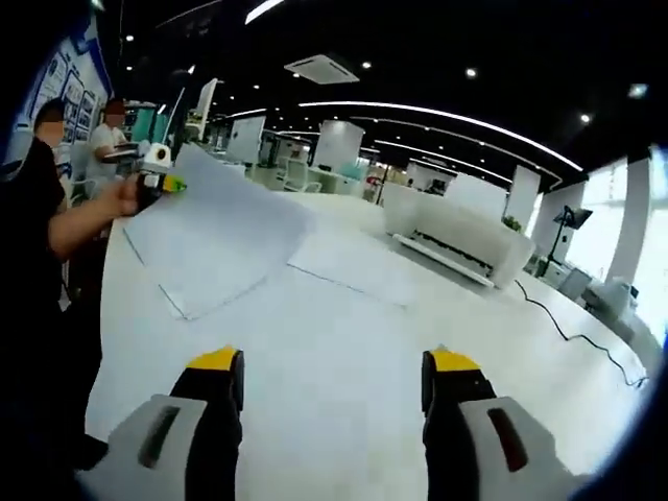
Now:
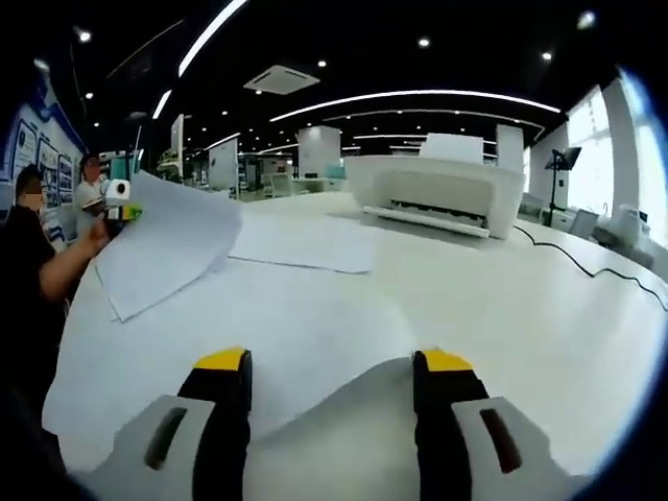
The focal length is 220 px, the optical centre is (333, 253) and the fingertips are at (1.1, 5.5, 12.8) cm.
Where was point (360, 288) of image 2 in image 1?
[397, 321]
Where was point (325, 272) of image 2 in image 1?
[370, 299]
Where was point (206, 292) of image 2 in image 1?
[266, 299]
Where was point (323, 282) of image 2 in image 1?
[368, 309]
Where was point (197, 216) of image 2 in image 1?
[255, 212]
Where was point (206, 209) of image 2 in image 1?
[266, 207]
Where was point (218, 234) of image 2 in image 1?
[280, 239]
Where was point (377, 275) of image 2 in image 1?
[410, 309]
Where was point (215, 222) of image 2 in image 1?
[277, 225]
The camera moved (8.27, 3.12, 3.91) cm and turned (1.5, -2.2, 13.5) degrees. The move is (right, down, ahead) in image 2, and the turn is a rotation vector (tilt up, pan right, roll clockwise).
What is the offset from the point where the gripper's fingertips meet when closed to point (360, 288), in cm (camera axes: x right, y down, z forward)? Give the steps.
Match in image 1: (397, 321)
Lens distortion: too large to triangulate
Depth ≈ 20.6 cm
Right of the camera = (x − centre x) × depth ÷ focal length = (360 − 333) × 20.6 ÷ 220 = 2.5 cm
Down from the camera = (y − centre y) × depth ÷ focal length = (288 − 253) × 20.6 ÷ 220 = 3.3 cm
From the fingertips = (right, down, depth) − fingertips = (2.5, 3.3, 20.6) − (1.1, 5.5, 12.8) = (1.4, -2.2, 7.8) cm
Would closing now pinch that exact spot? no
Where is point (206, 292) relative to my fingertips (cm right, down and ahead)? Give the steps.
Match in image 1: (266, 299)
Lens distortion: too large to triangulate
Depth ≈ 19.1 cm
Right of the camera ≈ -12.6 cm
Down from the camera ≈ 3.9 cm
From the fingertips = (right, down, depth) − fingertips = (-12.6, 3.9, 19.1) − (1.1, 5.5, 12.8) = (-13.7, -1.6, 6.3) cm
Would closing now pinch that exact spot? no
